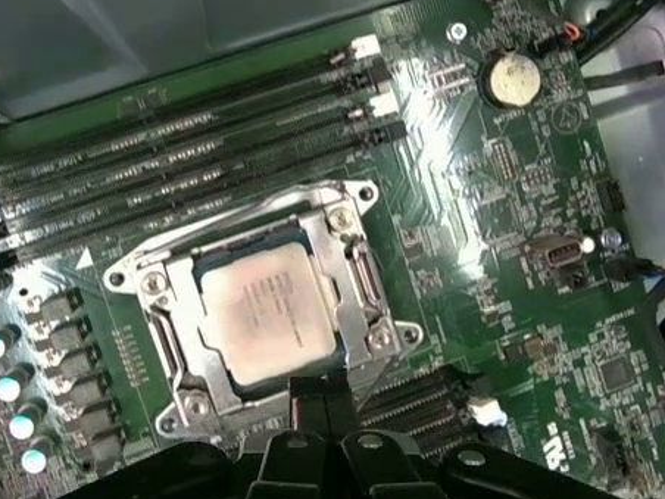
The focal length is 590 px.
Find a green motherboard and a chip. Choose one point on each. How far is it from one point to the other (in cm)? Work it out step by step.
Green motherboard: pixel (487, 186), depth ≈ 22.1 cm
Chip: pixel (268, 323), depth ≈ 20.5 cm
Gap across the image ≈ 9.5 cm
Depth gap = 22.1 − 20.5 = 1.6 cm
Total distance = √(gap across the image² + depth gap²) = √(9.5² + 1.6²) = 9.6 cm
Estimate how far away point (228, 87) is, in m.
0.209
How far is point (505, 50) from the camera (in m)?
0.214
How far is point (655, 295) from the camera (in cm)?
20.8
